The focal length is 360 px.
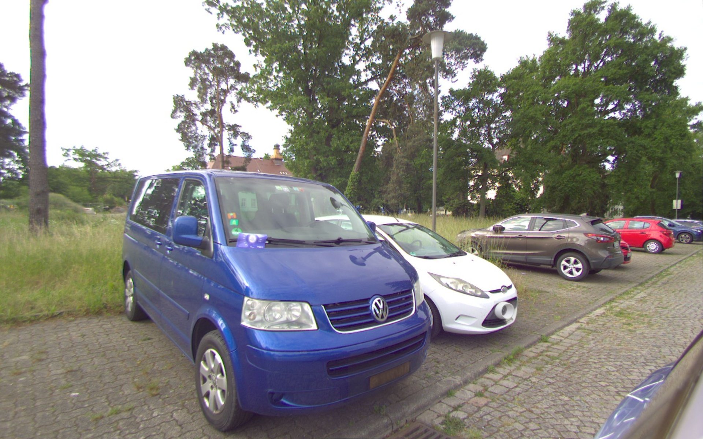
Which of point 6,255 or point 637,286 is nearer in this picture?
point 6,255

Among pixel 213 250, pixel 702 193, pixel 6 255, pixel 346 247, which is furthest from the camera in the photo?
pixel 702 193

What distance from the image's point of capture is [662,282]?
348 inches

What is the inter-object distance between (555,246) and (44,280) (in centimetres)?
1073

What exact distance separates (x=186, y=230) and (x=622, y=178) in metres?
49.6

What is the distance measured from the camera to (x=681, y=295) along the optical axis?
276 inches

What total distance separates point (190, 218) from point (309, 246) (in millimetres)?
950

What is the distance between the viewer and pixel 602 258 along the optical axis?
8.49m

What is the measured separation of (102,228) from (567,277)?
10.4 metres

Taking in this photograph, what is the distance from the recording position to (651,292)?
755 cm

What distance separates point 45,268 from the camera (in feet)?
20.9

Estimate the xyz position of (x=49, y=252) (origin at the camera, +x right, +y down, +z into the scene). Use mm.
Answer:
(-5546, 668, 6793)

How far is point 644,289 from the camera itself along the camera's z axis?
7.91 metres

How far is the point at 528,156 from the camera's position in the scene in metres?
38.9

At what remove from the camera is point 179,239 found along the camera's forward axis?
9.11 feet

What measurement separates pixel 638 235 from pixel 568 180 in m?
29.3

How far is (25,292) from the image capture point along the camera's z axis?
5.23m

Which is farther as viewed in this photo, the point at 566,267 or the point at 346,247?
the point at 566,267

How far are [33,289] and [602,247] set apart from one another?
1118cm

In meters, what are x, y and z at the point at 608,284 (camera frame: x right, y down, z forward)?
(6.00, 1.51, 8.34)

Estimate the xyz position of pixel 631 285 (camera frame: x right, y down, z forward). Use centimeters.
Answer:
(631, 151, 807)

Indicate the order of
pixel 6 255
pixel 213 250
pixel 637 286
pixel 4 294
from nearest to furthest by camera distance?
1. pixel 213 250
2. pixel 4 294
3. pixel 6 255
4. pixel 637 286
